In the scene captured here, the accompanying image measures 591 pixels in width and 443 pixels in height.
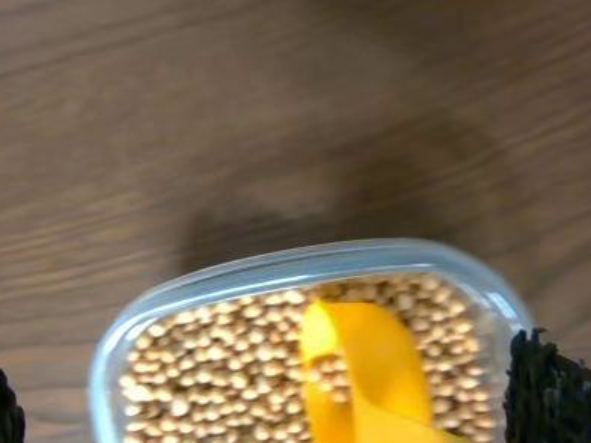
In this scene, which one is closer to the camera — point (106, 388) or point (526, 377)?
point (526, 377)

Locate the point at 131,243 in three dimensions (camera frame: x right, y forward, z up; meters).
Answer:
(-0.086, 0.249, -0.011)

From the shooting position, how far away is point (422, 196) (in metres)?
0.235

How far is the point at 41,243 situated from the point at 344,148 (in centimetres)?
16.8

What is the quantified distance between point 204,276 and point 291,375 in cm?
5.6

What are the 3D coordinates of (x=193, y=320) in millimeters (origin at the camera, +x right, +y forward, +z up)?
(-41, 192, -39)

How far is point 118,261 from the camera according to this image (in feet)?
0.820

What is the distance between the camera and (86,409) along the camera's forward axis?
0.256 meters

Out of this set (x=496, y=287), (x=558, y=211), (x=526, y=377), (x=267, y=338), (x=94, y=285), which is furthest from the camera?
(x=94, y=285)

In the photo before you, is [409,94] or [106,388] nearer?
[106,388]

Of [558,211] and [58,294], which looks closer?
[558,211]

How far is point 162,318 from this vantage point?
0.614 feet

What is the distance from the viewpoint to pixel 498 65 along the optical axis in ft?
0.752

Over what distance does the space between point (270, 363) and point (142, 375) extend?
51 mm

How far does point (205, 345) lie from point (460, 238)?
0.126 meters

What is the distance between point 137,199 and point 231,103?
2.71 inches

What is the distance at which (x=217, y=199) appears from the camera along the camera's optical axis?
24.4 cm

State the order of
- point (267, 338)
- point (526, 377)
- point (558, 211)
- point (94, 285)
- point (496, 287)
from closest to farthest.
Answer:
1. point (526, 377)
2. point (496, 287)
3. point (267, 338)
4. point (558, 211)
5. point (94, 285)

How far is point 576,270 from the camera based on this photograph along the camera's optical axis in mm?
231

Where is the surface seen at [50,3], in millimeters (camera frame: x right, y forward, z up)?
(-128, 244, 114)

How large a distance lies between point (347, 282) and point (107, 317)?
139 mm

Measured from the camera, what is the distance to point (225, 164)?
24.2 cm

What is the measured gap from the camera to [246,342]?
0.195m
